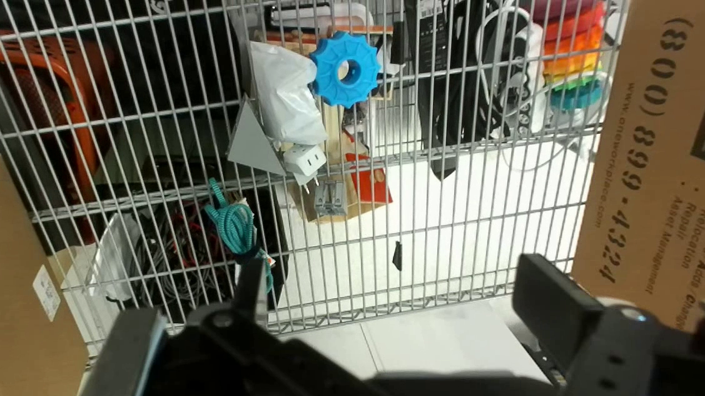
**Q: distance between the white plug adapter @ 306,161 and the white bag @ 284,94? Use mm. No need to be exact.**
89 mm.

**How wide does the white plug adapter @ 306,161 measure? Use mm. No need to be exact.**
49 mm.

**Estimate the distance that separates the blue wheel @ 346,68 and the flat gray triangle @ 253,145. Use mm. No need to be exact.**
139 mm.

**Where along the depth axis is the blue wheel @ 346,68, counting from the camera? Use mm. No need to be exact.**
524 mm.

